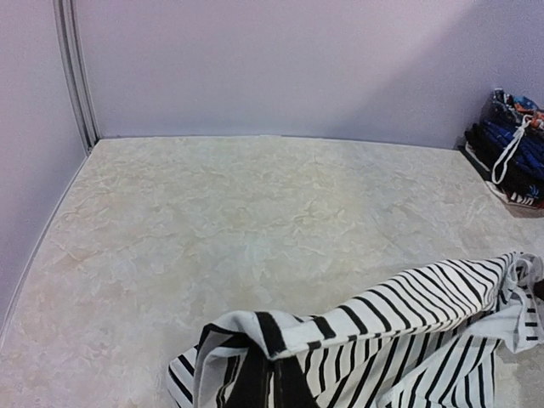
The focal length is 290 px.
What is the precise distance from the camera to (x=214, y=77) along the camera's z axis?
489 mm

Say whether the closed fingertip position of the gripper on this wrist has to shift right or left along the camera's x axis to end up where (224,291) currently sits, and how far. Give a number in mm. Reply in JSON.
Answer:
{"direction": "left", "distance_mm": 50}

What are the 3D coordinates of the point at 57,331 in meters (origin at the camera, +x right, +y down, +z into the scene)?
(-0.236, 0.146, 0.238)

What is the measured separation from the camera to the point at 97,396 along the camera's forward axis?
0.199 m

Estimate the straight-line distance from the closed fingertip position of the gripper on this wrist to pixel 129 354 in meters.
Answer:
0.227

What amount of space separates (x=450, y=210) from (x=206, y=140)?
463 mm

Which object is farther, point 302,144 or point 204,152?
point 302,144

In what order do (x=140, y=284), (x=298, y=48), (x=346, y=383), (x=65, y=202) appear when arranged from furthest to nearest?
(x=298, y=48) > (x=65, y=202) > (x=140, y=284) > (x=346, y=383)

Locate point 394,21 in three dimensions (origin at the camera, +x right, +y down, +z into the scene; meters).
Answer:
(0.229, -0.326, 0.427)

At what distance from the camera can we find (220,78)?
491 mm

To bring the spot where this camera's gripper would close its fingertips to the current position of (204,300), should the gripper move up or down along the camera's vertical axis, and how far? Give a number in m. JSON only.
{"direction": "down", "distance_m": 0.057}

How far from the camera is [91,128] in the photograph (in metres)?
0.514

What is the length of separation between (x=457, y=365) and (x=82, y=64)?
726mm

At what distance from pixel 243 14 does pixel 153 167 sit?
29.9cm

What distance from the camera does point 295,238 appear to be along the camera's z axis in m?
0.373

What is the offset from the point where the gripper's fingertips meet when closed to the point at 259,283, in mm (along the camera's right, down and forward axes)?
(-12, 43, 227)

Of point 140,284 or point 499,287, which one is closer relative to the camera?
point 499,287

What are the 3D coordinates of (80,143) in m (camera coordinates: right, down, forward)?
(-0.386, -0.115, 0.495)

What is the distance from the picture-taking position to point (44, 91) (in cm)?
36.0

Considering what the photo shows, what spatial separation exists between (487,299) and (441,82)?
0.479 meters

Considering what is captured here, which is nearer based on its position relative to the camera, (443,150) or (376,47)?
(376,47)

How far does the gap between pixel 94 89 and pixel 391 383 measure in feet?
2.142

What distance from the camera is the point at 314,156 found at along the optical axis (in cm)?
51.7

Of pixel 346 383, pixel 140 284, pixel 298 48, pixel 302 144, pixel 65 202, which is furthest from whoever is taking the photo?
pixel 302 144

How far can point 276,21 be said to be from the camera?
42.8 cm

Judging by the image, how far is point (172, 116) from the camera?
0.531m
